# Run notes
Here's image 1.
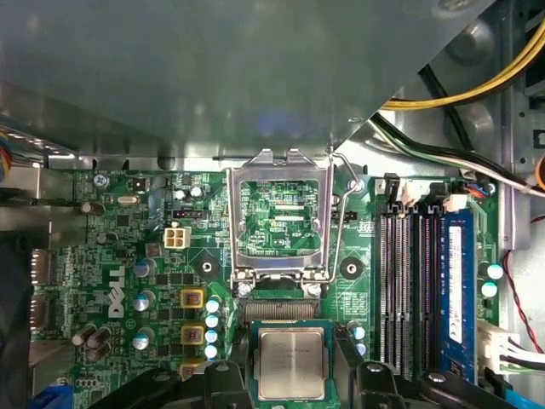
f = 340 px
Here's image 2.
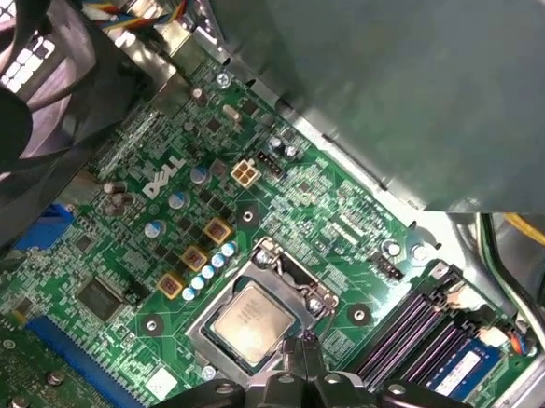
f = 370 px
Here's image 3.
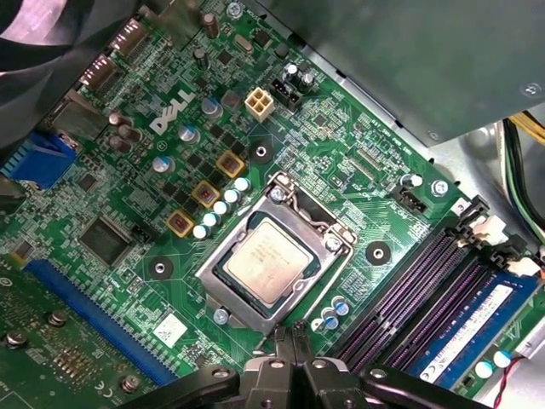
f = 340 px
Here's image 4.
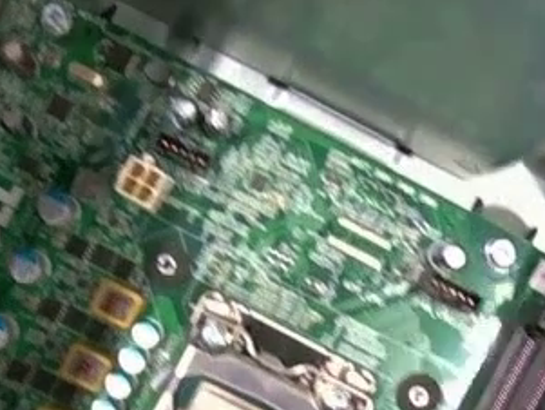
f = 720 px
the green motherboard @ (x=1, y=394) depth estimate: 18.2 centimeters
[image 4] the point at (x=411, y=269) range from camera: 19.2 centimeters
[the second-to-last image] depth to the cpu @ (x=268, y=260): 15.9 centimeters
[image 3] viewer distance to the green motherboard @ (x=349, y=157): 16.5 centimeters
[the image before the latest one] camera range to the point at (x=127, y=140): 16.0 centimeters
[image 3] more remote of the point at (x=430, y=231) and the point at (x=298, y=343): the point at (x=430, y=231)
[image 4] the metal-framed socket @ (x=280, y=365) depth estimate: 18.4 centimeters
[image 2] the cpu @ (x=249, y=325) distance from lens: 18.3 centimeters
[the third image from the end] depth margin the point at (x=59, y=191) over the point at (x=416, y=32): 7.1 centimeters
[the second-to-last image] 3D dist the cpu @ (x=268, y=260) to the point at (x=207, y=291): 3.4 centimeters
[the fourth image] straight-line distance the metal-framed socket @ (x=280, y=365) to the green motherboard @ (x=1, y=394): 7.4 centimeters
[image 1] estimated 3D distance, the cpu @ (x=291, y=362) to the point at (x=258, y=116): 10.8 centimeters
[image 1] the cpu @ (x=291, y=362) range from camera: 15.1 centimeters
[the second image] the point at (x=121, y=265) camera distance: 19.2 centimeters
